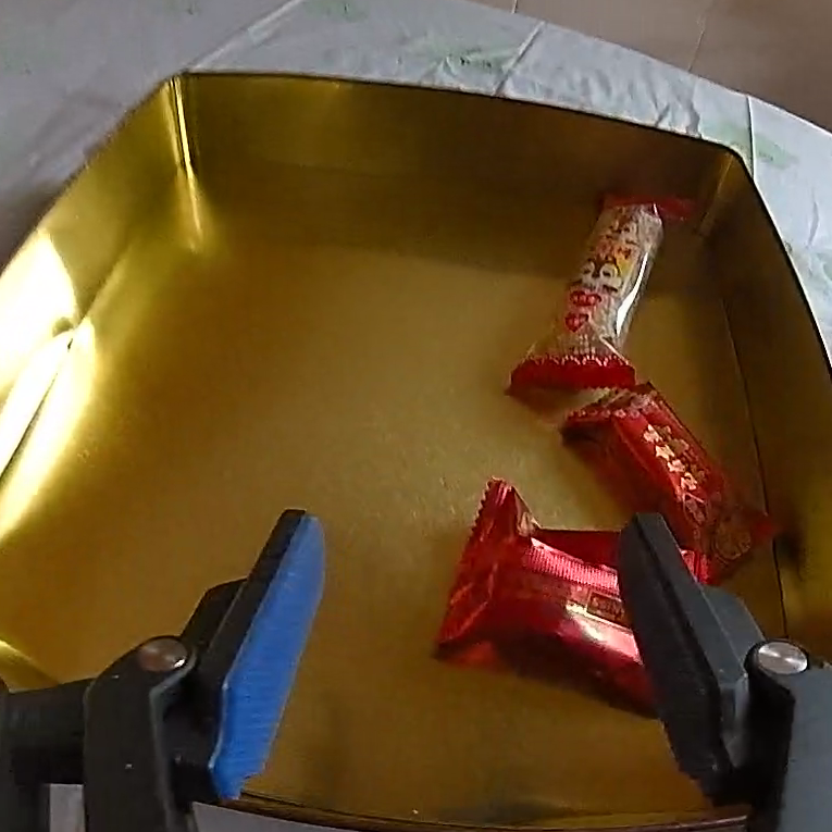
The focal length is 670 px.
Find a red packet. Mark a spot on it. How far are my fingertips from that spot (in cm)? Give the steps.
Where the fingertips would meet: at (466, 522), depth ≈ 13.1 cm
Red packet: at (633, 436), depth ≈ 21.5 cm
Forward = object depth - fingertip depth = 21.5 - 13.1 = 8.4 cm
Right of the fingertips ≈ 5.5 cm
Down from the fingertips ≈ -0.6 cm
Total distance = √(forward² + right² + down²) = √(8.4² + 5.5² + (-0.6)²) = 10.1 cm
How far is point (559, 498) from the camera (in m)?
0.217
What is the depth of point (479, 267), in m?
0.282
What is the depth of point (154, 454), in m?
0.206
